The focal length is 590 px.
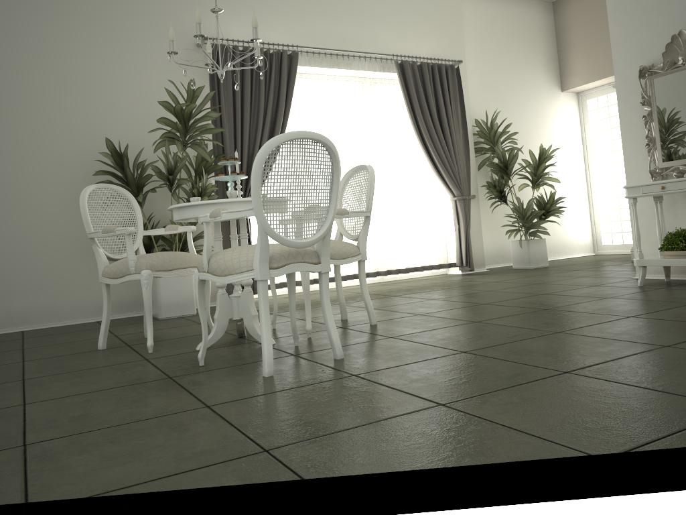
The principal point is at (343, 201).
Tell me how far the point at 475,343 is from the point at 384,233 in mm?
3882

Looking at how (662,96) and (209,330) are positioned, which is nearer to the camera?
(209,330)

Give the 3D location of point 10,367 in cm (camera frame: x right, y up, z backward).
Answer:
(-185, -92, -329)

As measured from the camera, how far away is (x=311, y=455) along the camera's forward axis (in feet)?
5.17

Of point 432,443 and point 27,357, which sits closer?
point 432,443

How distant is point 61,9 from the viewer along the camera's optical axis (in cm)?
544

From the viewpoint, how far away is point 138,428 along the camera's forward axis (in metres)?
1.94

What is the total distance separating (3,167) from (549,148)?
618 centimetres

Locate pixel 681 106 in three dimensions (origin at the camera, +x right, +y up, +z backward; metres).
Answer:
(2.74, 0.77, -4.79)

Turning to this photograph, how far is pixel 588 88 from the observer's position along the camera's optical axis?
891cm

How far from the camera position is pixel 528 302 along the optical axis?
4.27m

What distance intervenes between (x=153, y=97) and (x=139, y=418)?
168 inches

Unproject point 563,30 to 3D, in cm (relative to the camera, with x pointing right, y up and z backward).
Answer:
(332, 258, -892)

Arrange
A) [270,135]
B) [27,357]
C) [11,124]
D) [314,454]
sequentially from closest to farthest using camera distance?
[314,454] < [27,357] < [11,124] < [270,135]

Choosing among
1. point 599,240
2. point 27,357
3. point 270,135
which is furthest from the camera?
point 599,240

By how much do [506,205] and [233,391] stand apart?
6.53 metres

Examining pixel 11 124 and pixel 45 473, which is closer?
pixel 45 473

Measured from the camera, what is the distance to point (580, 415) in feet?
5.65

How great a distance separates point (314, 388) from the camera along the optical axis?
228 centimetres

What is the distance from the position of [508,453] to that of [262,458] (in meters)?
0.64

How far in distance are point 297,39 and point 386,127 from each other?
4.66ft

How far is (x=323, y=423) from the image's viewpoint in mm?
1842

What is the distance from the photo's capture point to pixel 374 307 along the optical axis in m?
4.69
